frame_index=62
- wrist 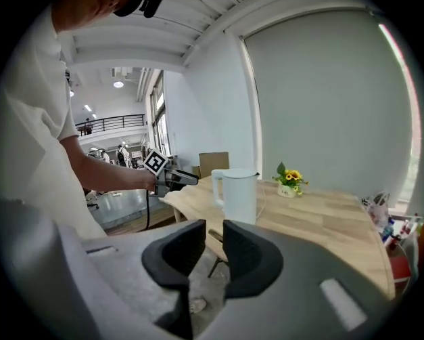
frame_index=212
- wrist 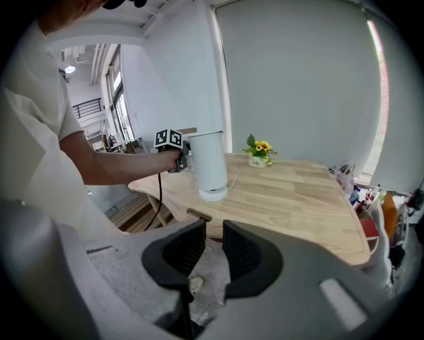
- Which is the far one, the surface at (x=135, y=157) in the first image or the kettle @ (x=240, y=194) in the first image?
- The surface at (x=135, y=157) in the first image.
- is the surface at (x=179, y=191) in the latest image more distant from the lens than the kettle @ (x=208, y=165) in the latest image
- Yes.
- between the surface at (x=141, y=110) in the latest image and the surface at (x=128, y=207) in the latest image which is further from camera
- The surface at (x=141, y=110) in the latest image.
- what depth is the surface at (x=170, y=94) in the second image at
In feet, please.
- 3.6 feet.
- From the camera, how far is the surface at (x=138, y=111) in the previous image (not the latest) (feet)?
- 15.4 feet.
